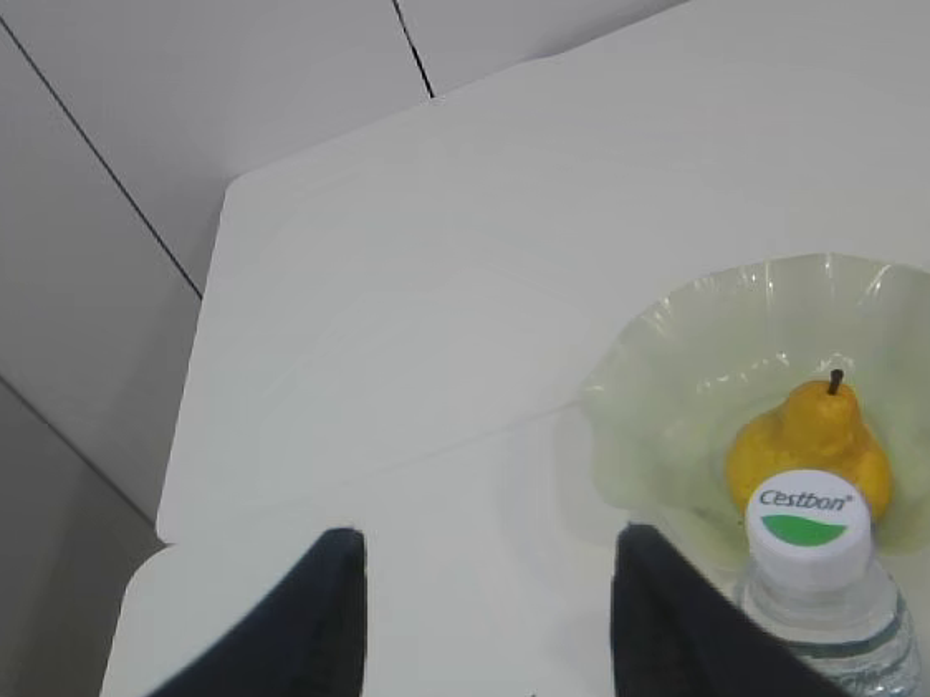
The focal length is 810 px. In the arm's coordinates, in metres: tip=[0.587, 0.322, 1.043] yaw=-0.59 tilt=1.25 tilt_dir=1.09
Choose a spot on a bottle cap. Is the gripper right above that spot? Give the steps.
Bottle cap: at (808, 517)
Where the gripper would land: below the picture
Offset right in the picture ≈ 0.064 m
Offset up in the picture ≈ 0.075 m
Picture right, in the arm's axes = (cos(yaw), sin(yaw)) = (cos(-0.59), sin(-0.59)) = (0.831, -0.556)
Picture up, in the arm's axes = (-sin(yaw), cos(yaw)) = (0.556, 0.831)
Move = offset right * picture right + offset up * picture up = 0.064 * (0.831, -0.556) + 0.075 * (0.556, 0.831) = (0.095, 0.027) m
Target = tip + move = (0.587, 0.322) + (0.095, 0.027) = (0.682, 0.349) m
Length of the move = sqrt(0.095^2 + 0.027^2) = 0.099 m
Lined up (within 0.02 m)? 0.099 >= 0.02, so no
